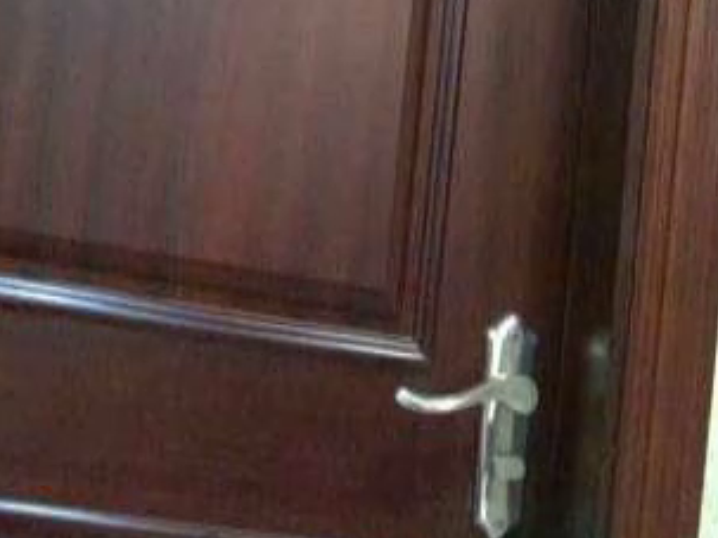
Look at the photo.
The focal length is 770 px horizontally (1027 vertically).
Tell me the distance between the spot at pixel <65, 3> and the spot at pixel <361, 181>. Answer in centimetres. Leave out the unit.
Answer: 26.9
How far does the spot at pixel <513, 100> lie from the point of view of this shot? Answer in centimetres. Leave out the unit.
Answer: 68.3
Distance from the spot at pixel <254, 126> to the spot at pixel <550, 93>? Answer in centimetres. Leave out the unit.
Answer: 26.1
Tell me the distance between the spot at pixel <20, 195> and the spot at pixel <517, 472>. Answer in centimetres. Leave out the unit.
Answer: 45.2
The spot at pixel <65, 3> is how far from the camera? Answer in centimetres. Leave out the unit.
Answer: 64.5
how far away is the spot at pixel <517, 472> from the camera in this shot
Answer in centimetres. Leave out the unit.
Answer: 66.1
